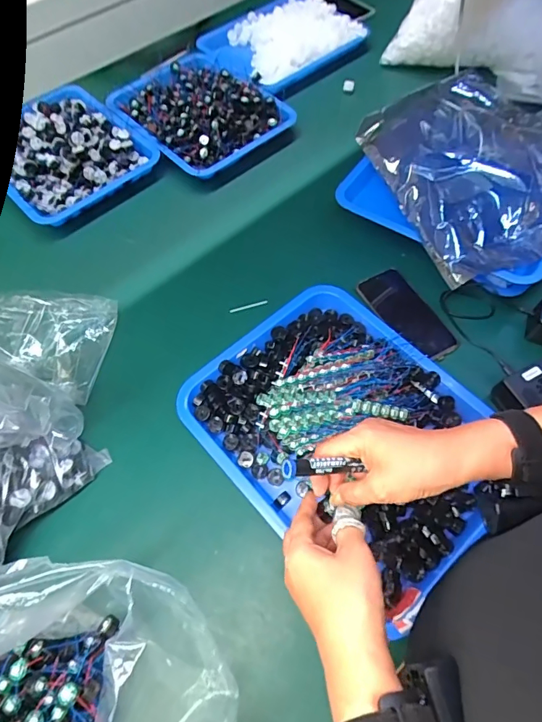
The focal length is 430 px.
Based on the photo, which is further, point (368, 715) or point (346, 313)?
point (346, 313)

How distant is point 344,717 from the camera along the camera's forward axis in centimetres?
25.1

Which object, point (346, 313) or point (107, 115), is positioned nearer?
point (346, 313)

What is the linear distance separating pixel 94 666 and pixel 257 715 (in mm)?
171

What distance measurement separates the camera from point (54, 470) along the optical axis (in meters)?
0.52

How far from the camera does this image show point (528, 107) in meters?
0.80

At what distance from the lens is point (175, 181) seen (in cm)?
77.7

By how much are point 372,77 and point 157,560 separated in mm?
907

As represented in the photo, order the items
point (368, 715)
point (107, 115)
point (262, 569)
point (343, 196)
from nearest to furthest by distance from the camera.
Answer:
point (368, 715)
point (262, 569)
point (343, 196)
point (107, 115)

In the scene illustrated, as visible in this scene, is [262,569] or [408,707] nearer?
[408,707]

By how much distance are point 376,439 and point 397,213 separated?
429 millimetres

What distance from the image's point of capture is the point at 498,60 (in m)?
0.82

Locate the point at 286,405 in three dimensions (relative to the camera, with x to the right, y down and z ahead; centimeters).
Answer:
(1.8, 5.3, 52.6)

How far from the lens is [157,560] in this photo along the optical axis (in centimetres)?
55.6

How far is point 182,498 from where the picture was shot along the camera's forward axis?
0.61 meters

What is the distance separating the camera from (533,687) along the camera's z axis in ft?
0.75

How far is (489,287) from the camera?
25.60 inches

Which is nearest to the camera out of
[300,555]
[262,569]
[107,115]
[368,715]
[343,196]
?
[368,715]

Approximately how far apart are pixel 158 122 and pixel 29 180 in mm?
253

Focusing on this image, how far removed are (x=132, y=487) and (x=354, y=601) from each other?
0.39 m

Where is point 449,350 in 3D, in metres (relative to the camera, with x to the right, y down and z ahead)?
(0.258, -0.016, 0.629)

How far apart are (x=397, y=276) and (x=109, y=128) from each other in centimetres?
59.9

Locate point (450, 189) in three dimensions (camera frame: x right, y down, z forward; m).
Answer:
(0.275, -0.261, 0.662)
